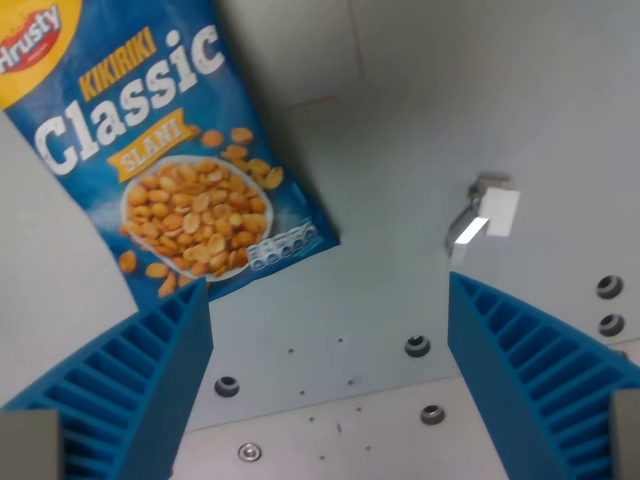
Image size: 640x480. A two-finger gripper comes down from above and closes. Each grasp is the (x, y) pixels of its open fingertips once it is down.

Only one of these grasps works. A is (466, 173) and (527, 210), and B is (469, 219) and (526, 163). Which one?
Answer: A

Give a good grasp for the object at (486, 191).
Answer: [[448, 206], [513, 235]]

